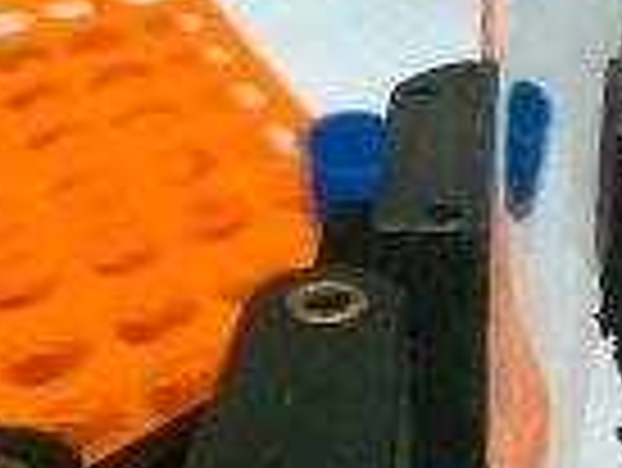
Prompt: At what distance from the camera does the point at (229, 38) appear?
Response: 301 mm

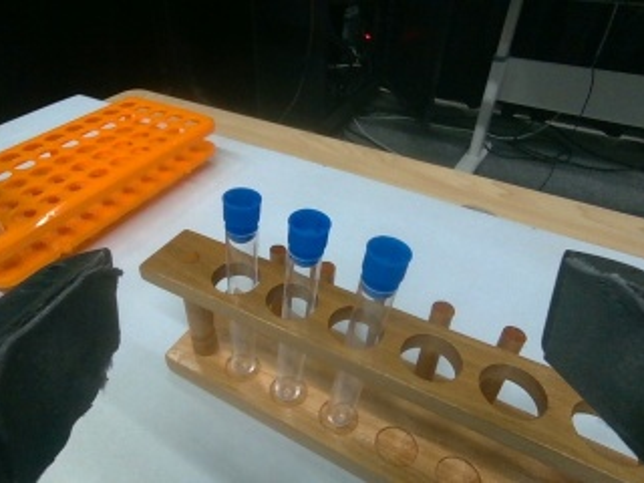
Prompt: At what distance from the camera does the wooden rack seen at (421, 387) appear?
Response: 160 mm

